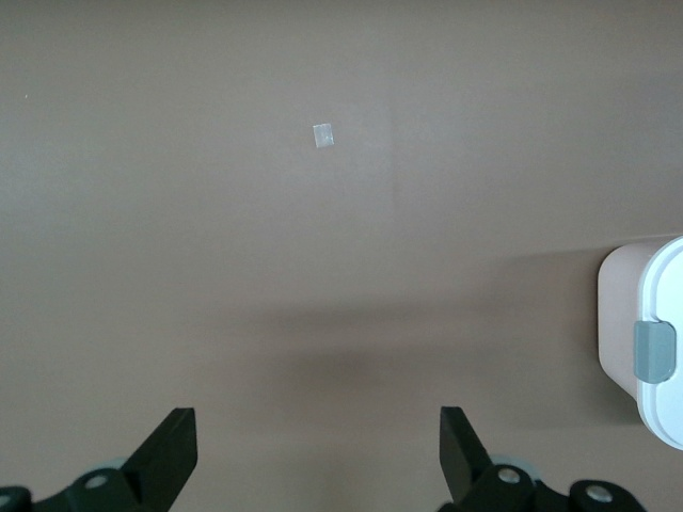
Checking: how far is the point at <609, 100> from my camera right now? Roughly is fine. About 53 cm from the camera.
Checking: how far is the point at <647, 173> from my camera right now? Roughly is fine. About 54 cm from the camera.
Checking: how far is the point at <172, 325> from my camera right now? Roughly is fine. About 60 cm from the camera.
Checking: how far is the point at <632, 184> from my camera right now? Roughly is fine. About 55 cm from the camera.
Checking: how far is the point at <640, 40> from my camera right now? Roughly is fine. About 52 cm from the camera.
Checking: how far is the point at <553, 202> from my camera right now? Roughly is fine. About 55 cm from the camera.
